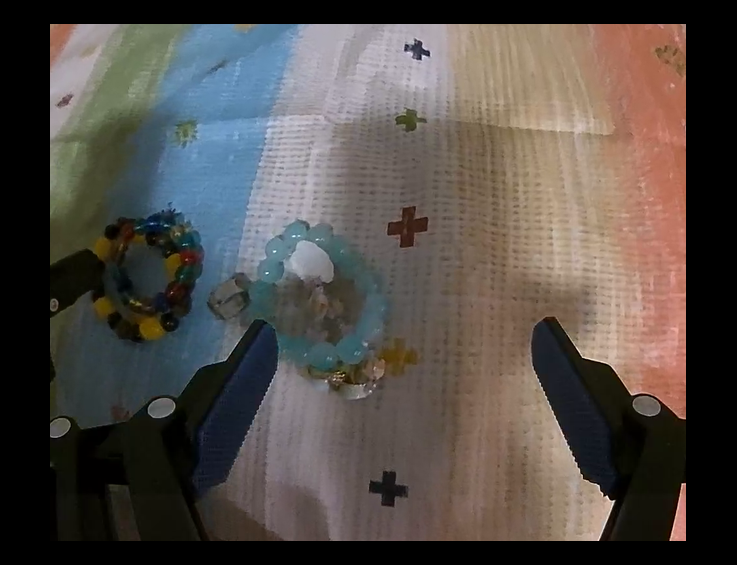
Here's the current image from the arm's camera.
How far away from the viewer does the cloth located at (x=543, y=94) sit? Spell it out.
One hundred eighty-seven millimetres.
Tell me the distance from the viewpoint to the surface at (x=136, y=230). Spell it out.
Two hundred two millimetres.
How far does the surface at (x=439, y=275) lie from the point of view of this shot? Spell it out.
One hundred sixty-nine millimetres.
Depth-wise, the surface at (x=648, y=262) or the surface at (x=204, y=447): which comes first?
The surface at (x=204, y=447).
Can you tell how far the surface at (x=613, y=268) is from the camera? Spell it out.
One hundred fifty-nine millimetres.
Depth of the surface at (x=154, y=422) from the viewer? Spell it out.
Seventy-five millimetres.
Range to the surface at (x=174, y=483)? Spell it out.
Sixty millimetres.
